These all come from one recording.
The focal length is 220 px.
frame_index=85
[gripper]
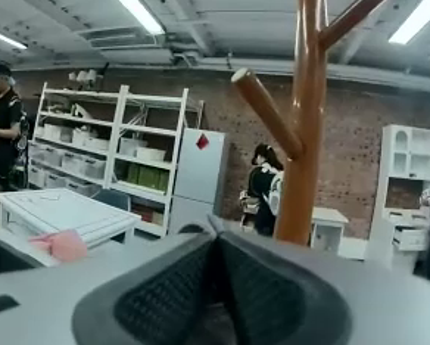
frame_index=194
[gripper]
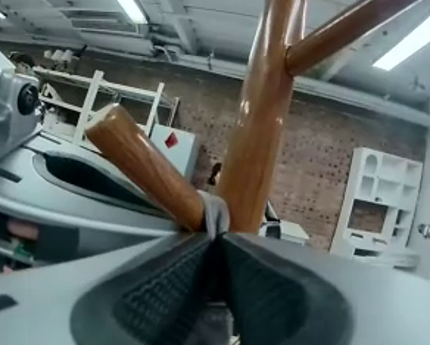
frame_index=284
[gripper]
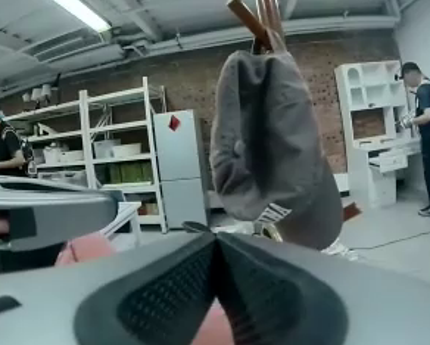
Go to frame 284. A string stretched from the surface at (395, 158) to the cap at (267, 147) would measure 273 cm.
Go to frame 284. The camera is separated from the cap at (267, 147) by 24 cm.
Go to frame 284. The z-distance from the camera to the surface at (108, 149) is 270 cm.
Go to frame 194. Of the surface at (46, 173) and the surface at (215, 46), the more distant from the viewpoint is the surface at (215, 46).
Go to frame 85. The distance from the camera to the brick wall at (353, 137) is 257 cm.
